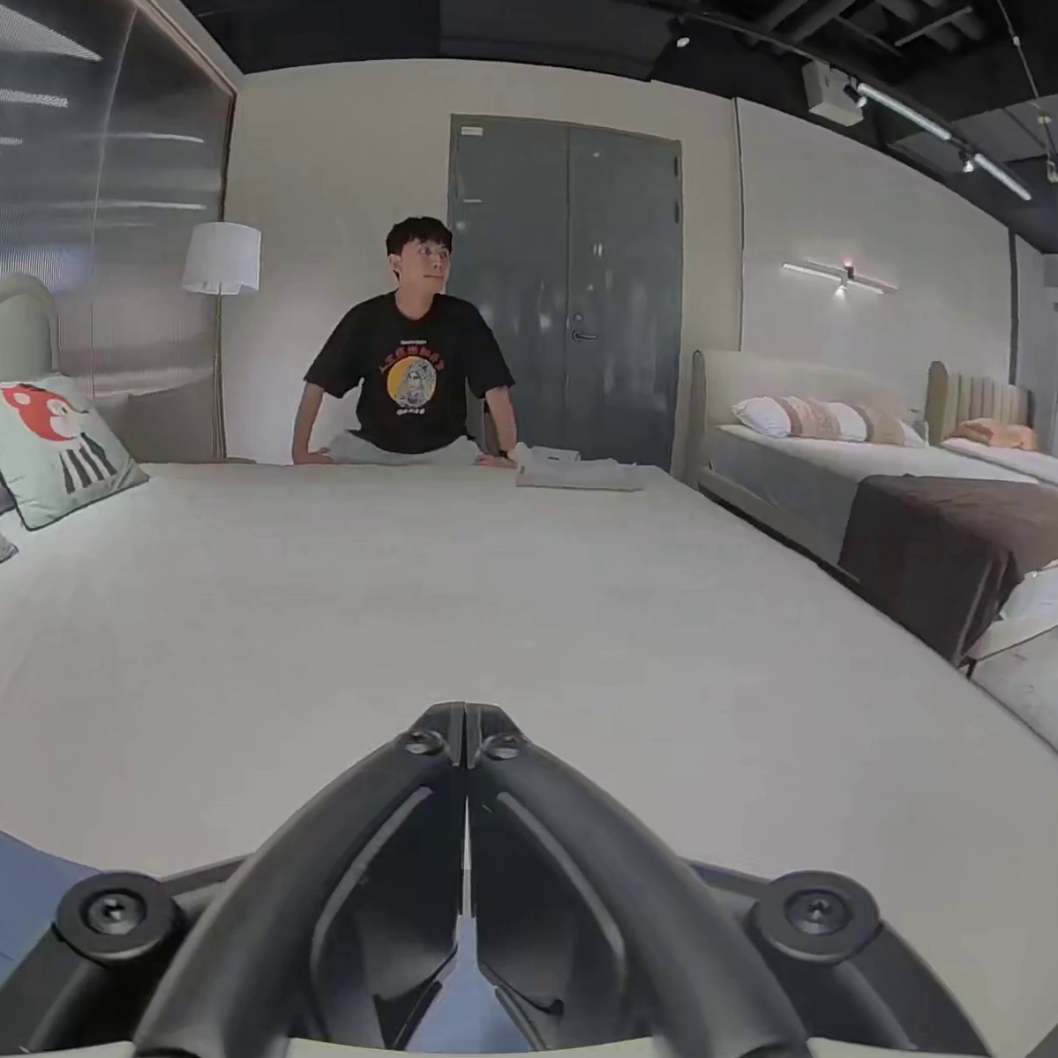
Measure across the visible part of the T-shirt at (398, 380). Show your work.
True size ≈ 52.8 cm
Edges: (358, 421), (473, 305)
Size in the image = √((473 - 358)² + (421 - 305)²) = 163 px
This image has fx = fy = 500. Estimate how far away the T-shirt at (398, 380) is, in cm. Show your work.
Depth = focal length × true size / size in the image = 500 × 52.8 / 163 = 162.0 cm
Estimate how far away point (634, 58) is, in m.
2.200
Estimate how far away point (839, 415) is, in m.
2.465
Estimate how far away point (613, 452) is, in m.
3.051
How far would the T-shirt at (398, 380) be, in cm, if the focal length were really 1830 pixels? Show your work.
Depth = focal length × true size / size in the image = 1830 × 52.8 / 163 = 592.8 cm
